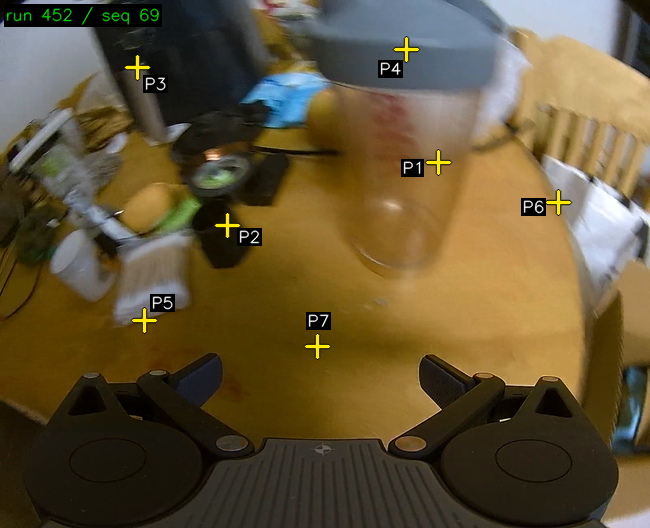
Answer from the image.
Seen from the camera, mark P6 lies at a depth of 246 mm.
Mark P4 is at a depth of 80 mm.
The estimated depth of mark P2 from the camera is 223 mm.
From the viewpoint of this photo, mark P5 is 234 mm away.
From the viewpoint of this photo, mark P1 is 135 mm away.
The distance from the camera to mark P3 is 272 mm.
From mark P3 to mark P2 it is 309 mm.
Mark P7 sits 206 mm from the camera.
